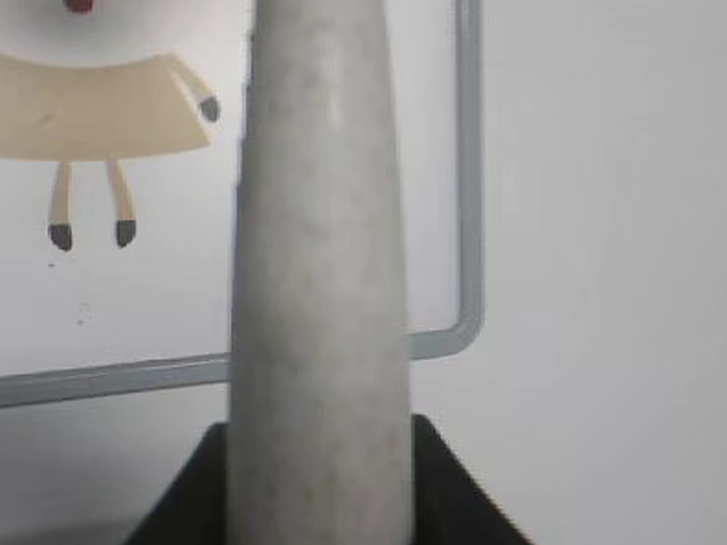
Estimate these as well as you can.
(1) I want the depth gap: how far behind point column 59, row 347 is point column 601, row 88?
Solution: 4 cm
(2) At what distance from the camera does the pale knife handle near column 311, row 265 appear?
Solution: 9 cm
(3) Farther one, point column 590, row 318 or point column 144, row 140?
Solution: point column 590, row 318
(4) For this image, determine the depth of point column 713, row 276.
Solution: 29 cm
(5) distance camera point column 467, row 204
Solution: 26 cm
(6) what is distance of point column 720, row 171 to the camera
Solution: 29 cm
